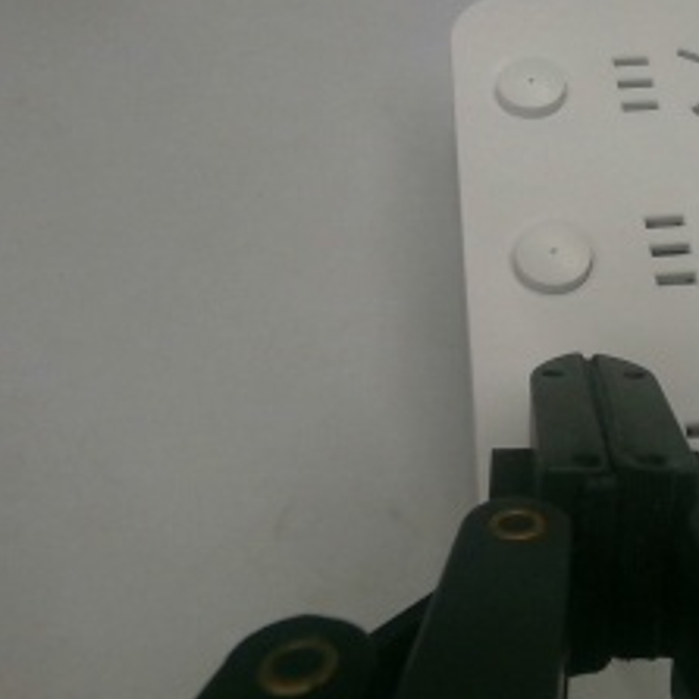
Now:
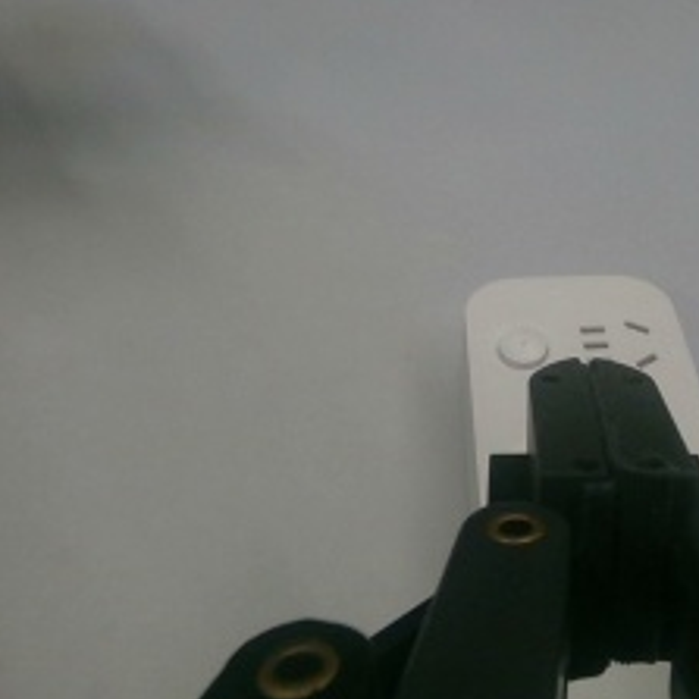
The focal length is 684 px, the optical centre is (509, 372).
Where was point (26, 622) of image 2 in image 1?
out of view
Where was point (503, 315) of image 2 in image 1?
[504, 42]
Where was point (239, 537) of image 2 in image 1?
[171, 348]
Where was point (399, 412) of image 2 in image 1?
[373, 188]
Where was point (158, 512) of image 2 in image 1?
[69, 317]
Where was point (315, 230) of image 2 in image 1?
out of view
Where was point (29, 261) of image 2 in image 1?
out of view
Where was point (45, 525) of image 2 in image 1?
out of view
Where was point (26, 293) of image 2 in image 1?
out of view
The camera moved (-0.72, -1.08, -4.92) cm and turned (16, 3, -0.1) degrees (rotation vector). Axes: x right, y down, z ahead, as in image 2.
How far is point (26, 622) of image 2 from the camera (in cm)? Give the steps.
In image 1: out of view, so can't triangulate
Depth by eye ≈ 17.5 cm
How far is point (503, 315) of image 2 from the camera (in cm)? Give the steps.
In image 1: (504, 42)
Lens distortion: small
With the camera's turn undone = (504, 42) rotated by (-16, -3, 0.1) degrees = (470, 254)
Shift in y = 254 − 315 = -61 px
Pixels from centre = 254 − 372 = -118 px
Depth = (focal length × move down − pixels from centre × move ahead) ÷ shift = (684 × (-1.08) − (-118) × (-4.92)) ÷ (-61) = (-738.72 − 580.56) ÷ (-61) = -1319.28 ÷ (-61) = 21.6 cm
